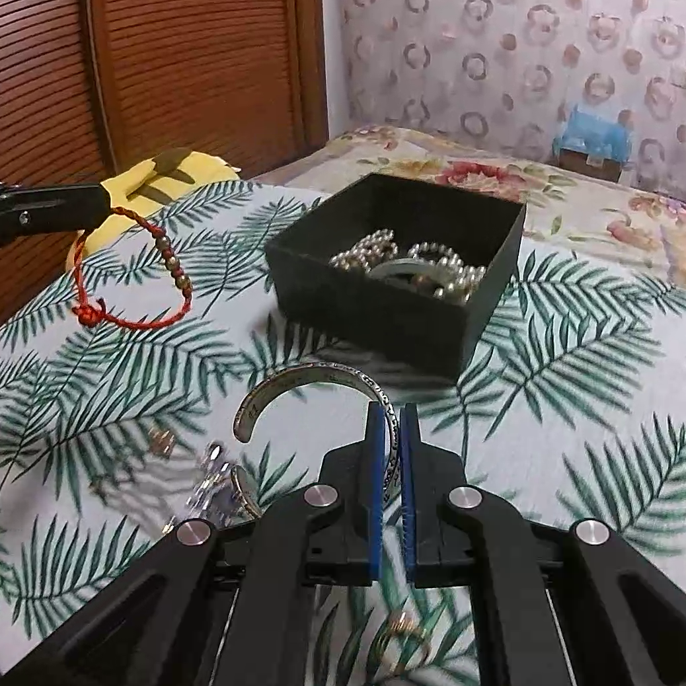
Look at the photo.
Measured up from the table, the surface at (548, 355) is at 0.0 cm.
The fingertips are 6.3 cm off the table.
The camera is 17.5 cm above the table.
